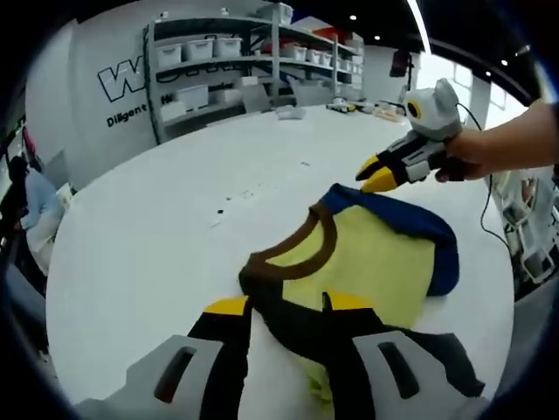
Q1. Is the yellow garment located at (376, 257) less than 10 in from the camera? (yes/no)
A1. yes

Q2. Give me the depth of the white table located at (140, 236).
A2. The depth is 9.6 in.

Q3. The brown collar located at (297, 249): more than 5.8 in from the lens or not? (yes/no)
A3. yes

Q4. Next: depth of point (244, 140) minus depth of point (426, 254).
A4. About 15.8 in further away.

